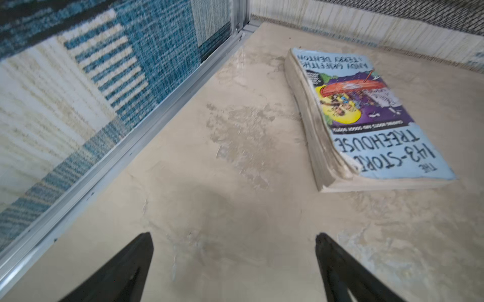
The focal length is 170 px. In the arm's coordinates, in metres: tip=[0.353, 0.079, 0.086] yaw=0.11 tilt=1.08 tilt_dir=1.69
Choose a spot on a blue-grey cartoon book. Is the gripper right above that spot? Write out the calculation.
Blue-grey cartoon book: at (372, 150)
Going straight down, the gripper lands at: (231, 255)
Gap right in the image ≈ 0.143 m
Gap up in the image ≈ 0.081 m
Image right, in the arm's axes = (cos(yaw), sin(yaw)) = (cos(0.11), sin(0.11)) = (0.994, 0.110)
Image up, in the arm's axes = (-sin(yaw), cos(yaw)) = (-0.110, 0.994)
Move = gap right × image right + gap up × image up = 0.143 × (0.994, 0.110) + 0.081 × (-0.110, 0.994) = (0.133, 0.096) m
Goal = tip + move = (0.353, 0.079) + (0.133, 0.096) = (0.486, 0.175) m
Length of the move = √(0.133² + 0.096²) = 0.164 m
Lined up (within 0.02 m)? 0.164 ≥ 0.02, so no
